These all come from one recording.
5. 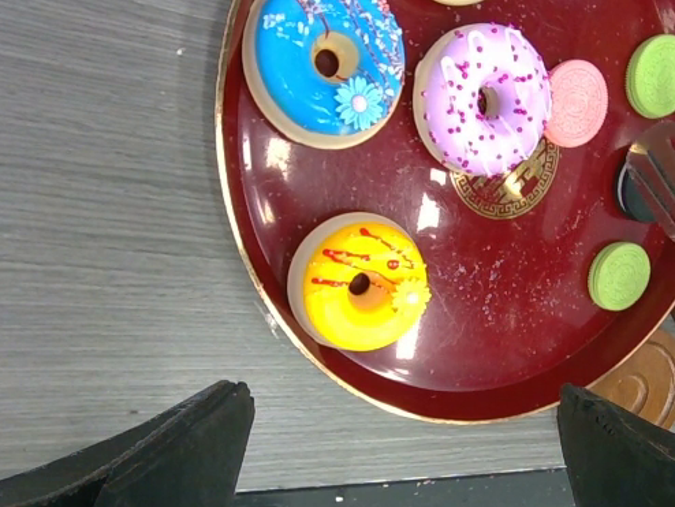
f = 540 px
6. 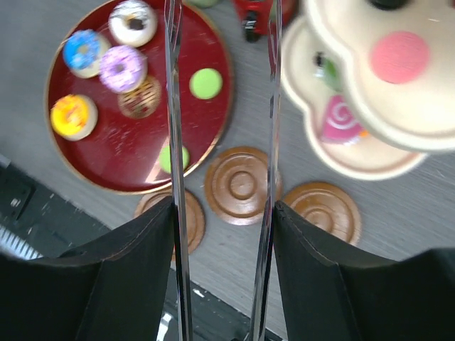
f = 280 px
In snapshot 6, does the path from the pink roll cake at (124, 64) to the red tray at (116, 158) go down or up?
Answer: Down.
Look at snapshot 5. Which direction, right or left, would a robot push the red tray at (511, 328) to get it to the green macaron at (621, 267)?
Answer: Right.
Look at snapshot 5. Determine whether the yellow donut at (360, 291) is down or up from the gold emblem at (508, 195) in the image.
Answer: Down.
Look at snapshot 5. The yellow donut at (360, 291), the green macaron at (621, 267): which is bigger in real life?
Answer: The yellow donut.
